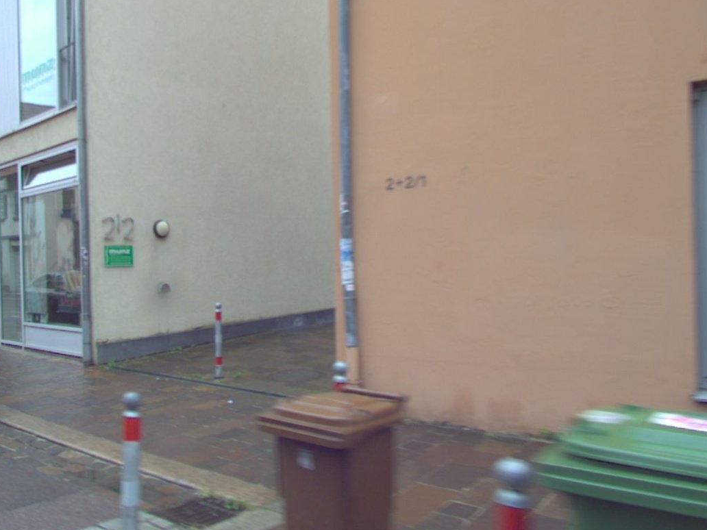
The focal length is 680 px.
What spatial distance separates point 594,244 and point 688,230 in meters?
0.61

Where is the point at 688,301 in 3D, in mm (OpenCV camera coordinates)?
(2373, 258, 5451)

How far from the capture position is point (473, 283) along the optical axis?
6.16m

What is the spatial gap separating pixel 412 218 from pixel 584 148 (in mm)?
1498

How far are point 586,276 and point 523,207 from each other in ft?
2.36

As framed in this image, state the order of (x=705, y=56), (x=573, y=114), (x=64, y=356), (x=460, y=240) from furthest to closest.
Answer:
(x=64, y=356) > (x=460, y=240) > (x=573, y=114) > (x=705, y=56)

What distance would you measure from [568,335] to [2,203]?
10062mm

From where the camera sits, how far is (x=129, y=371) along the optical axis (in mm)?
9366

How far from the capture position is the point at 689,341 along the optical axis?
5427mm

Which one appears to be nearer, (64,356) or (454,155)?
(454,155)

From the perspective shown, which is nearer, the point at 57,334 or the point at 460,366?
the point at 460,366

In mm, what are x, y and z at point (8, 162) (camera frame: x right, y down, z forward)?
(-5917, -1726, 10973)

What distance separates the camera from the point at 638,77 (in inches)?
220

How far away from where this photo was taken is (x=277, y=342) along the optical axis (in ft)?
38.8

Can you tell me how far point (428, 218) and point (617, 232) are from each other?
150cm

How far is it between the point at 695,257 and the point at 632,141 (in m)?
0.93

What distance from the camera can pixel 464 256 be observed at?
6200mm

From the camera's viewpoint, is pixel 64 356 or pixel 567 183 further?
pixel 64 356

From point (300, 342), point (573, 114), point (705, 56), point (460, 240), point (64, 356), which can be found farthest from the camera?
point (300, 342)

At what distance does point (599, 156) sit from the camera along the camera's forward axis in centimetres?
568

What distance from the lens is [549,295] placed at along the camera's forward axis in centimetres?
588

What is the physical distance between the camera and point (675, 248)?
5484 millimetres

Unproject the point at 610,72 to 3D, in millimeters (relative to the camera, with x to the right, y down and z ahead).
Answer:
(1936, -1440, 5686)
